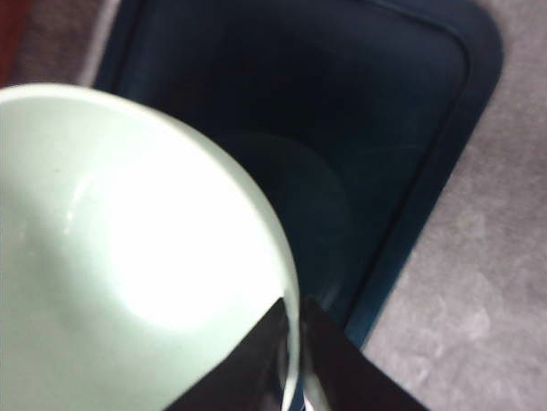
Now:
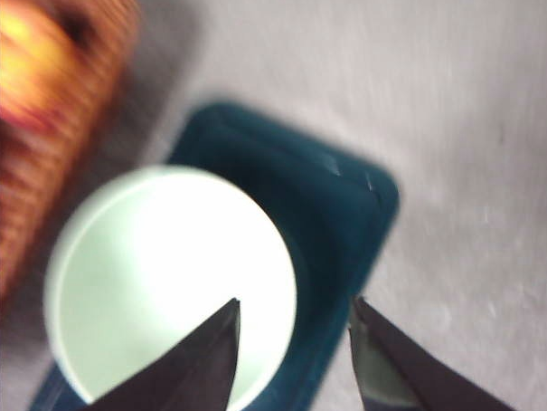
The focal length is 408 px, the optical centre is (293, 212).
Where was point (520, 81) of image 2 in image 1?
out of view
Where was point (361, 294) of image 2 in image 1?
[427, 216]
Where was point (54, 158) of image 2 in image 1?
out of view
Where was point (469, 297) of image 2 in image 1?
out of view
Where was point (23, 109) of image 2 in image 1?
out of view
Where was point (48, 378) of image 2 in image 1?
hidden
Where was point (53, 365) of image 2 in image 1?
hidden
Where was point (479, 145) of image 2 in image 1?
out of view
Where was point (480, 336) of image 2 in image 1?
out of view
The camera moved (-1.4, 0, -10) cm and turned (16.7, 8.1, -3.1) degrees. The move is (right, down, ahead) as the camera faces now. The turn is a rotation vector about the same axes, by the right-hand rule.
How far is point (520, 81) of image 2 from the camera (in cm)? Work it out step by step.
In image 1: out of view, so can't triangulate
Depth by eye ≈ 28.1 cm
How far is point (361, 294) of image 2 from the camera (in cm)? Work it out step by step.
In image 1: (427, 216)
Lens distortion: small
Without the rotation = (427, 216) rotated by (-16.7, -8.1, 3.1) degrees = (366, 342)
Disparity in y = 342 − 294 = 48 px
Pixels from centre = 342 − 212 = 130 px
Depth = (focal length × move down − pixels from centre × move ahead) / disparity = (408 × 0 − 130 × (-10)) / 48 = (0 − (-1300)) / 48 = 1300 / 48 = 27.1 cm
